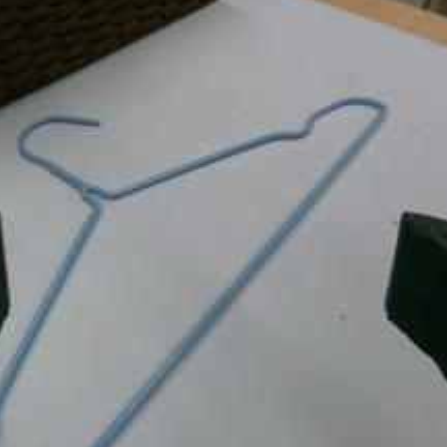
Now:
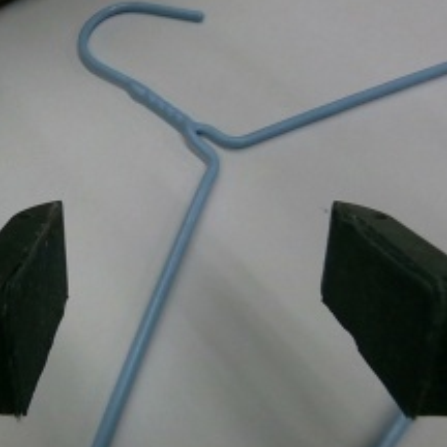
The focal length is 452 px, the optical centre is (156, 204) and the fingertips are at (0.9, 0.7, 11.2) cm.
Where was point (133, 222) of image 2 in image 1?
[43, 246]
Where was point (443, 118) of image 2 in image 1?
[241, 176]
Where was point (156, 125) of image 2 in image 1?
[64, 189]
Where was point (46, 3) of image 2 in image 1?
out of view
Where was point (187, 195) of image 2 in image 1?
[79, 228]
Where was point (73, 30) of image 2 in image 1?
[15, 134]
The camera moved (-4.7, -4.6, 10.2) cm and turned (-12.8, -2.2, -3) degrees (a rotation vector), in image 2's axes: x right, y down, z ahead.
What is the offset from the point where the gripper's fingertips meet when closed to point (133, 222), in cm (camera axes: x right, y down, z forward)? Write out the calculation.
Match in image 1: (43, 246)
Lens distortion: small
With the camera's turn undone = (43, 246) rotated by (12.8, 2.2, 3) degrees = (61, 139)
Disparity in y = 139 - 222 = -83 px
Pixels from centre = 139 - 204 = -65 px
Depth = (focal length × move down - pixels from centre × move ahead) / disparity = (452 × (-4.6) - (-65) × 10.2) / (-83) = (-2079.2 - (-663)) / (-83) = -1416.2 / (-83) = 17.1 cm
Right of the camera = (x - centre x) × depth / focal length = (133 - 156) × 17.1 / 452 = -0.9 cm
Down from the camera = (y - centre y) × depth / focal length = (222 - 204) × 17.1 / 452 = 0.7 cm
Offset = (right, down, depth) - fingertips = (-0.9, 0.7, 17.1) - (0.9, 0.7, 11.2) = (-1.8, 0.0, 5.9) cm
Between the fingers? no
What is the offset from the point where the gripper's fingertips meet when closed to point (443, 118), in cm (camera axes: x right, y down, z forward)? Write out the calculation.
Match in image 1: (241, 176)
Lens distortion: small
With the camera's turn undone = (241, 176) rotated by (12.8, 2.2, 3) degrees = (267, 76)
Disparity in x = 267 - 443 = -176 px
Pixels from centre = 267 - 156 = 111 px
Depth = (focal length × move right - pixels from centre × move ahead) / disparity = (452 × (-4.7) - 111 × 10.2) / (-176) = (-2124.4 - 1132.2) / (-176) = -3256.6 / (-176) = 18.5 cm
Right of the camera ≈ 11.9 cm
Down from the camera ≈ -3.5 cm
Offset = (right, down, depth) - fingertips = (11.9, -3.5, 18.5) - (0.9, 0.7, 11.2) = (11.0, -4.2, 7.3) cm
Between the fingers? no
